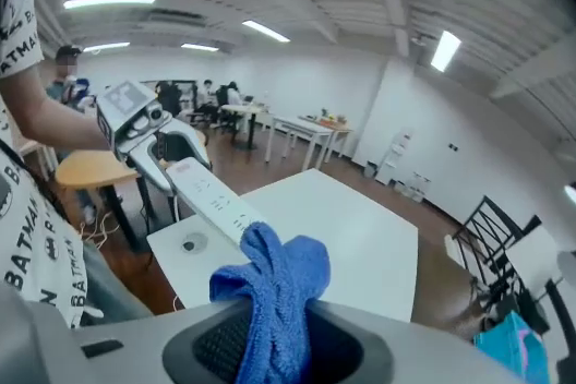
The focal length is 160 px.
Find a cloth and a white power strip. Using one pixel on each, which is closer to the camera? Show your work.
Cloth: pixel (280, 278), depth: about 9.2 cm
White power strip: pixel (213, 200), depth: about 20.7 cm
Depths: 9.2 < 20.7
Closer: cloth
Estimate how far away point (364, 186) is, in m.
2.90
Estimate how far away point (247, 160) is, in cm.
280.9
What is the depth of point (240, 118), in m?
3.85
